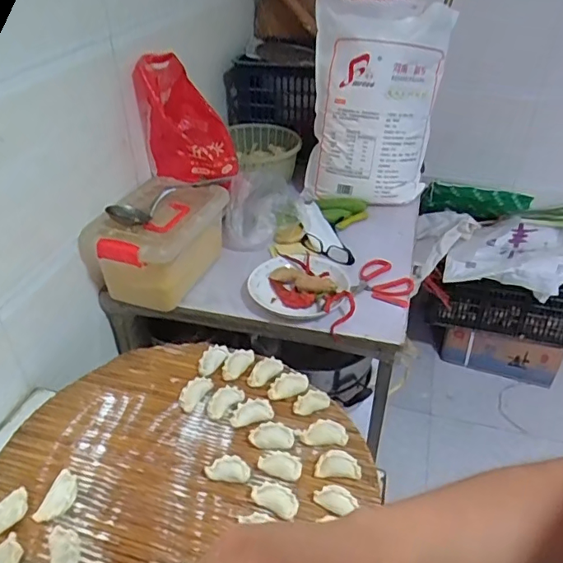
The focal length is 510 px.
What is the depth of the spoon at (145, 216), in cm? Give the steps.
Opposite edges: (111, 218), (233, 178)
Physical size parallel to the image plane: about 26.7 cm
Apparent size = sqrt((233 - 111)^2 + (218 - 178)^2) = 128 px
Depth = focal length * physical size / apparent size = 510 * 26.7 / 128 = 106.4 cm
